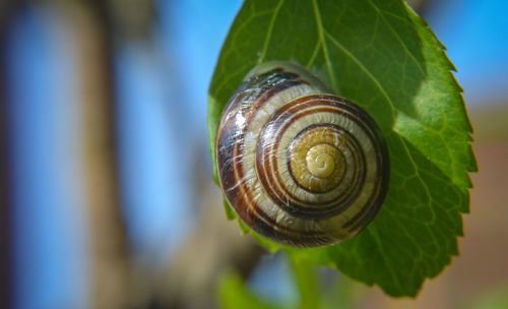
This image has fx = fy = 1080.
[INFO] the snail shell near (299,158) real width: 21 millimetres
